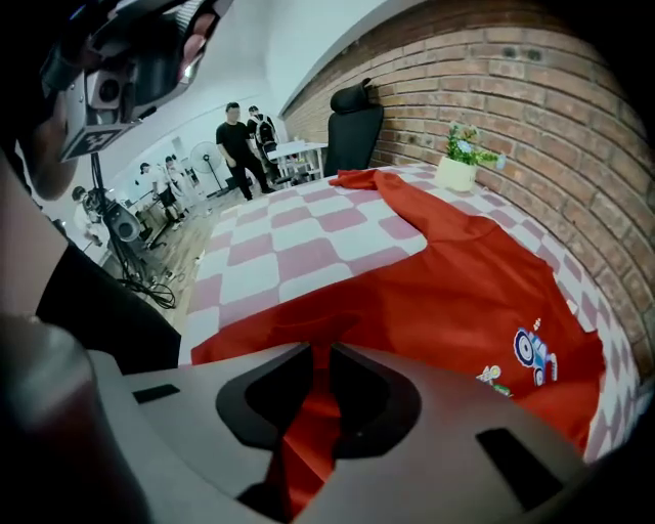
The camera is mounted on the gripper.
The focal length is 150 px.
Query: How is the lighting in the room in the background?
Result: The room is brightly lit, with the white walls looking almost washed out.
Query: The black office chair at (353,128) is how far from the spot at pixel (246,205), in centimetres?
Result: 73.6 cm
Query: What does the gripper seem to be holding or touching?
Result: Part of the red garment
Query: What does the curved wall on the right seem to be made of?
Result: It seems to be made of reddish-brown bricks with pale mortar, or a covering that looks like them.
